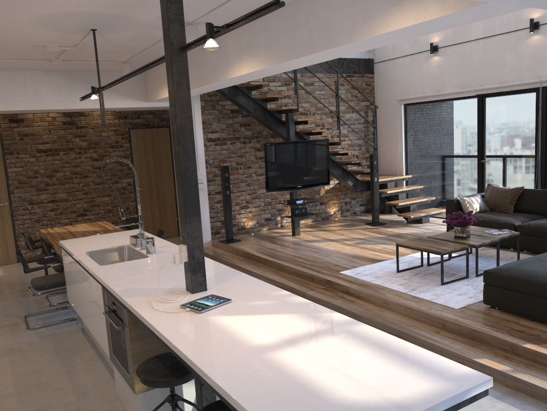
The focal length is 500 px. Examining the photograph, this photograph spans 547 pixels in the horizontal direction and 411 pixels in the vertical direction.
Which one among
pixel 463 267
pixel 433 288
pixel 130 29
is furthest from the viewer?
pixel 463 267

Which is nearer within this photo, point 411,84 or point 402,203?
point 402,203

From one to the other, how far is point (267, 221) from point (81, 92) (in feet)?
11.9

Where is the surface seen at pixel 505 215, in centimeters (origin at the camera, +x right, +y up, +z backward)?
(309, -13, -671)

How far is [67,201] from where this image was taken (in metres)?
8.60

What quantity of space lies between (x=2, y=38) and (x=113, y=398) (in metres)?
3.42

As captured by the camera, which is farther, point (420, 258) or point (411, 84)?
point (411, 84)

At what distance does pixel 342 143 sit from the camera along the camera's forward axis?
9.43 metres

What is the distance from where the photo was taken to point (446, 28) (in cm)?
324

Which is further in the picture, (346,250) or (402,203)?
(402,203)

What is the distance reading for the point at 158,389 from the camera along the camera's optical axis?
315 cm

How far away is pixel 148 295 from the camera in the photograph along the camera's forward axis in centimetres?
301

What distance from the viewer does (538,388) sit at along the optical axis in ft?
10.7

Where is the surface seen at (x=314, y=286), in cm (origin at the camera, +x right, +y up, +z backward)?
(47, -92, -566)

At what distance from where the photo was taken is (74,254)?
14.3ft

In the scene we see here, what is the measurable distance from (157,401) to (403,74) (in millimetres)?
7577

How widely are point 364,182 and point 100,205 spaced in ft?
15.7

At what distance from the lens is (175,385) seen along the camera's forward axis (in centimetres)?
254

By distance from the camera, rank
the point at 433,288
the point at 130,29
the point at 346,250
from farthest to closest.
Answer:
the point at 346,250 > the point at 433,288 > the point at 130,29

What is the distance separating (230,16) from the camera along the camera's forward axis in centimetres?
440

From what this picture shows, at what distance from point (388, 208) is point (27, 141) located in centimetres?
652

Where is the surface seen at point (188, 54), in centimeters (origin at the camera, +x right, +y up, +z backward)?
(-100, 178, -592)

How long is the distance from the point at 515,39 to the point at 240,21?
6.32 m
